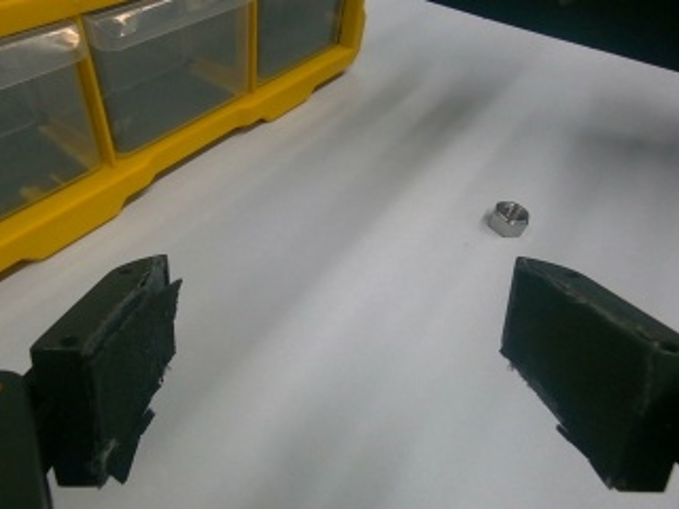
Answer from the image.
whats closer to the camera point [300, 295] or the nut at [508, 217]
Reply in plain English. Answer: Point [300, 295], it seems.
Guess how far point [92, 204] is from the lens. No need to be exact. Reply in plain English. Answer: Around 24 centimetres.
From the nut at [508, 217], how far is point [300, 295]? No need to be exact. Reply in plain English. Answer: The distance is about 15 centimetres.
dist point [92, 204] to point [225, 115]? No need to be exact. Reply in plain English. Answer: approx 11 centimetres
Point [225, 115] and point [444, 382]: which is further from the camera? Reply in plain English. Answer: I'd go with point [225, 115].
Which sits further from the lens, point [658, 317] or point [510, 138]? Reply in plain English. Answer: Farther: point [510, 138]
